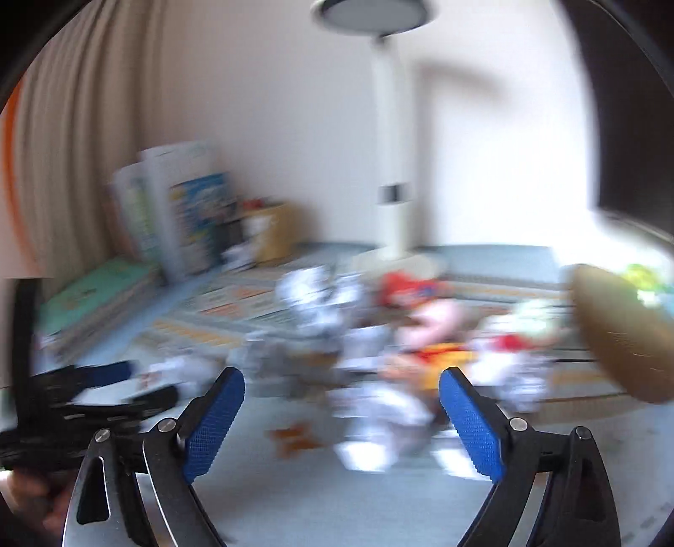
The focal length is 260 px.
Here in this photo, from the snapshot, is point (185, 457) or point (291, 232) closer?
point (185, 457)

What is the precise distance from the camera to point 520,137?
0.324 m

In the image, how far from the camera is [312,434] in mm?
190

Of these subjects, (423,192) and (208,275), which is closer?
(423,192)

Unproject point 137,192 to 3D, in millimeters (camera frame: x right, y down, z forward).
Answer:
(-418, -220, 384)

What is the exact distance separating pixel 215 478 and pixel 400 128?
559 millimetres

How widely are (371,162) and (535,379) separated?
448mm

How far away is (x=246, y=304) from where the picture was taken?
0.385m

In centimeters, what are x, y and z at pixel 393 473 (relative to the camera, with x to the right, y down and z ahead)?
(3.9, 12.5, 15.3)

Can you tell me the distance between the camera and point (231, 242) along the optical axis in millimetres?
554

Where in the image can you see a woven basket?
(619,333)

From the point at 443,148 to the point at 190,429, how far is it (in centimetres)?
51.5

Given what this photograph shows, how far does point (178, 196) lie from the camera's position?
1.427ft

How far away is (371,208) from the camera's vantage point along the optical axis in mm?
498

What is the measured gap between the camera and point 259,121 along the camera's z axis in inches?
18.29

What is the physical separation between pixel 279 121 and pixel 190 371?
1.671 feet

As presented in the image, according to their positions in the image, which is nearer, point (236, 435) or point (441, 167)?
point (236, 435)

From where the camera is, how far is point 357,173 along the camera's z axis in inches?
18.50
